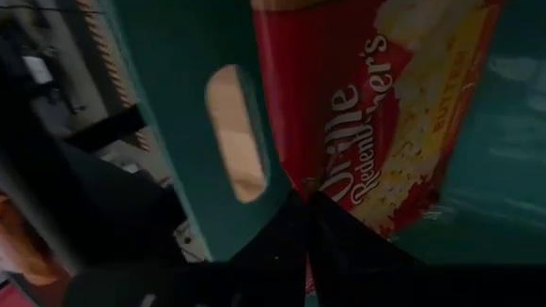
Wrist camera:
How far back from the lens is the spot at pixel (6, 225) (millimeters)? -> 382
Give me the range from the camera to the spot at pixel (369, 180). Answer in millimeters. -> 121
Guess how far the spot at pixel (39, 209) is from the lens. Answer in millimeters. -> 362
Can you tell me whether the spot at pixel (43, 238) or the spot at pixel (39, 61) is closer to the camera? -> spot at pixel (43, 238)
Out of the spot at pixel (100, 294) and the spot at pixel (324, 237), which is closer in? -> spot at pixel (100, 294)
